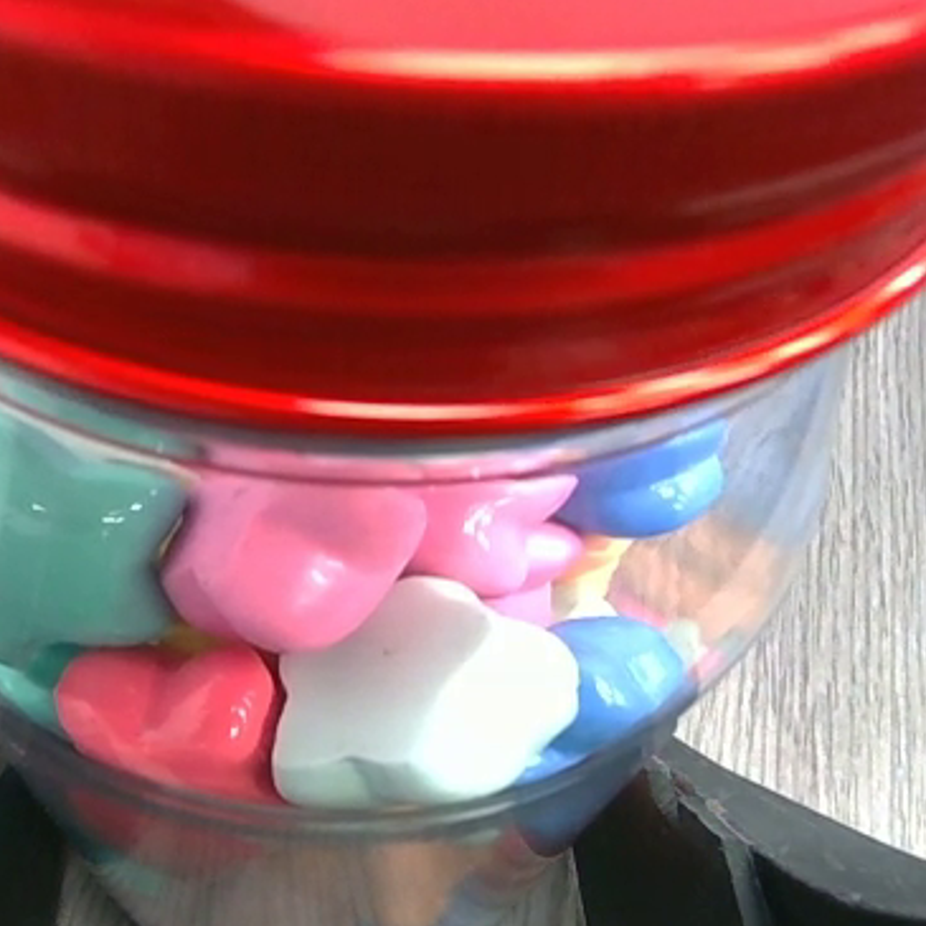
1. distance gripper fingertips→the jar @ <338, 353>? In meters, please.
approx. 0.102 meters
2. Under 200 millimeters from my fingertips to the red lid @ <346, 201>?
yep
